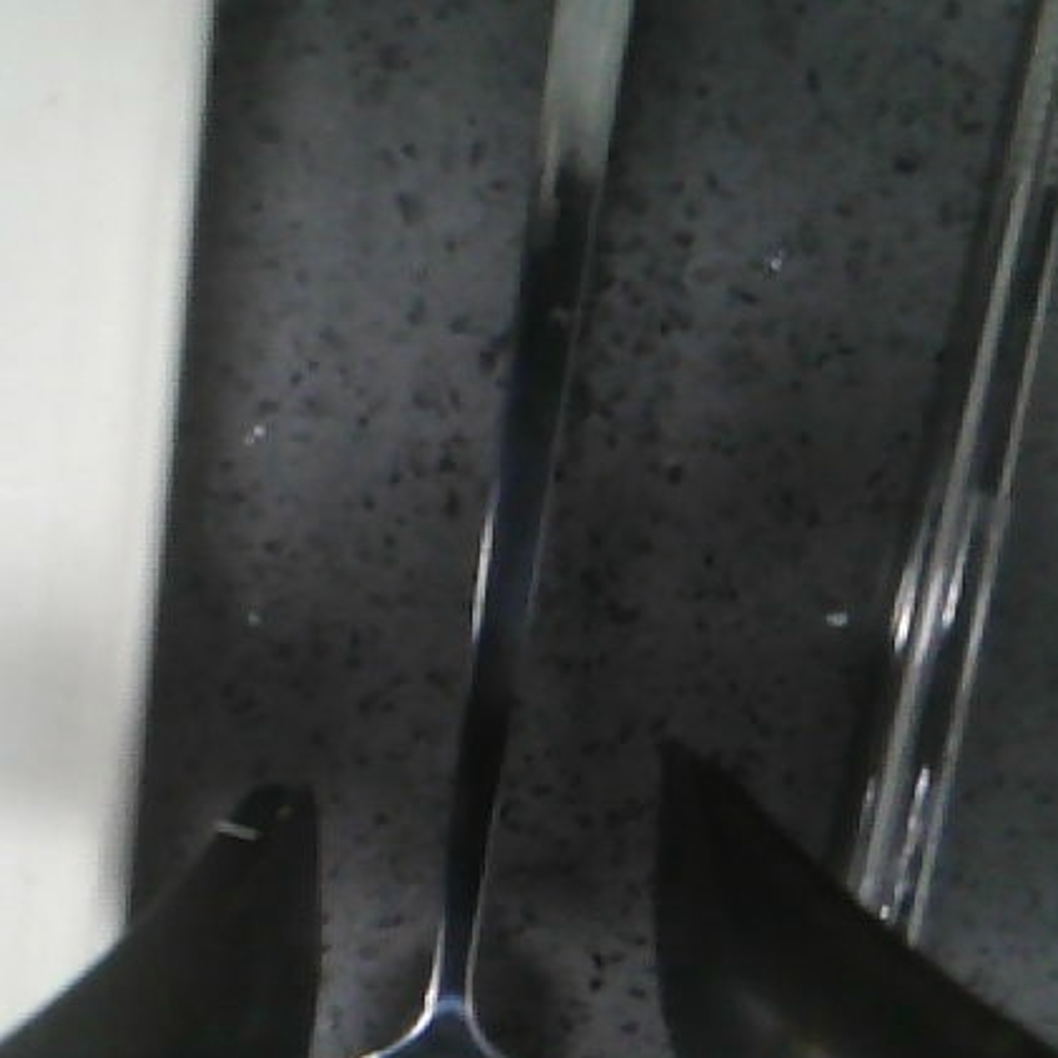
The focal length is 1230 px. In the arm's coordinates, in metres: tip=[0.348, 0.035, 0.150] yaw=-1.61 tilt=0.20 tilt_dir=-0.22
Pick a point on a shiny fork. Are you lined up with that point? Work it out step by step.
Shiny fork: pixel (516, 539)
Spot straight below the gripper: (490, 752)
Gap right in the image: about 0.003 m
Gap up in the image: about 0.026 m
Image right, in the arm's axes = (cos(yaw), sin(yaw)) = (cos(-1.61), sin(-1.61)) = (-0.039, -0.999)
Image up, in the arm's axes = (-sin(yaw), cos(yaw)) = (0.999, -0.039)
Move = gap right * image right + gap up * image up = 0.003 * (-0.039, -0.999) + 0.026 * (0.999, -0.039) = (0.026, -0.004) m
Target = tip + move = (0.348, 0.035) + (0.026, -0.004) = (0.374, 0.031) m
Distance to move = sqrt(0.026^2 + (-0.004)^2) = 0.026 m
Lined up (within 0.02 m)? 0.026 >= 0.02, so no
